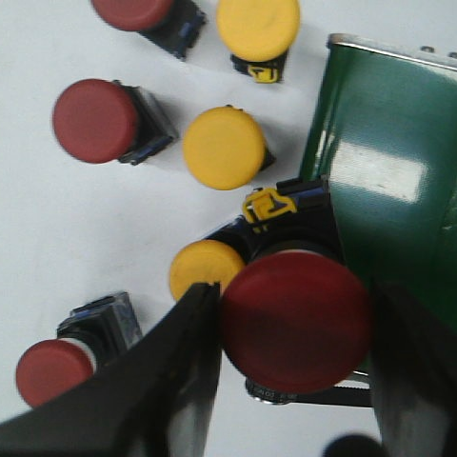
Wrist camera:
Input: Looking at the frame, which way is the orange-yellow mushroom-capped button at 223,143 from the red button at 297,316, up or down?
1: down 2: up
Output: 2
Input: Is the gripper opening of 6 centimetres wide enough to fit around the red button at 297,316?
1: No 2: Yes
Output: 2
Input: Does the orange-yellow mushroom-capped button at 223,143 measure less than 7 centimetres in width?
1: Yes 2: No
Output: 1
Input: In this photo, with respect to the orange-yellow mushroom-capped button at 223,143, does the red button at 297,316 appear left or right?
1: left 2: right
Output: 2
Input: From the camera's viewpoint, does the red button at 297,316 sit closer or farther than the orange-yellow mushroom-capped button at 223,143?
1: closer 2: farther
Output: 1
